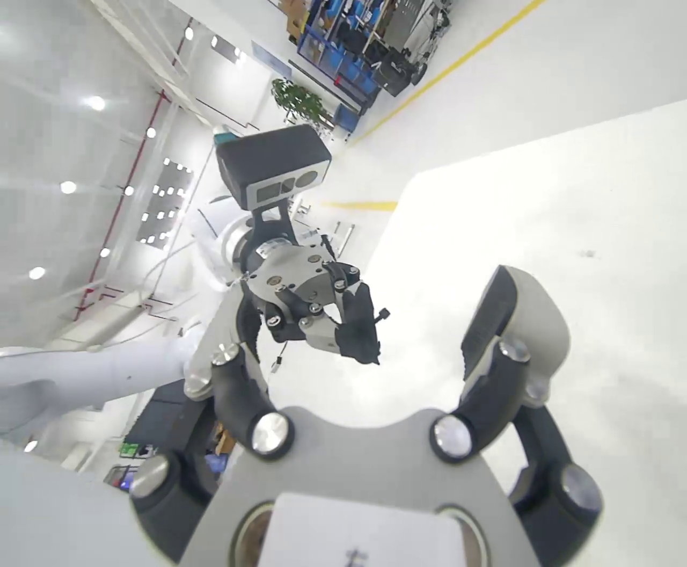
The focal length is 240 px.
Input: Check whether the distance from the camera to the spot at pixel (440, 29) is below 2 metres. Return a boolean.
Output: false
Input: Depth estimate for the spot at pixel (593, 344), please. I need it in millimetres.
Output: Looks like 239 millimetres.
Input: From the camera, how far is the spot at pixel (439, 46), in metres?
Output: 2.995 metres, roughly.
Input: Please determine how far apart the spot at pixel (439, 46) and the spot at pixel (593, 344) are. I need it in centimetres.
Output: That's roughly 400.5 centimetres.
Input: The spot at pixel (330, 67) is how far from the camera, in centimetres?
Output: The spot at pixel (330, 67) sits about 466.7 centimetres away.
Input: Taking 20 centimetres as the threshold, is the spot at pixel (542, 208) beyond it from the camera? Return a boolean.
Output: true
